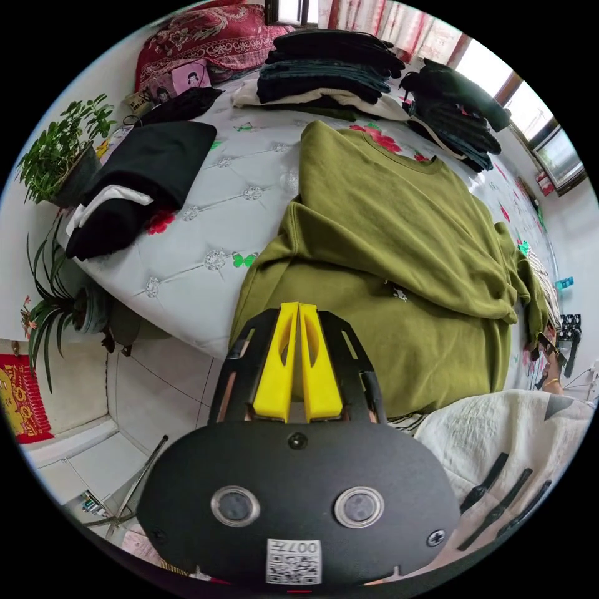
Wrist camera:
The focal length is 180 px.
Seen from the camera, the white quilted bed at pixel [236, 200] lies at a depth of 29.4 cm.
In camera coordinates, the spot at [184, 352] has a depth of 113.2 cm.
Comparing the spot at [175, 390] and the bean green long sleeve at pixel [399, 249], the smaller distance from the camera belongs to the bean green long sleeve at pixel [399, 249].
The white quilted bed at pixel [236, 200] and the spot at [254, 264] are 16.5 cm apart.
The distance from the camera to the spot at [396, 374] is 24.9 cm.
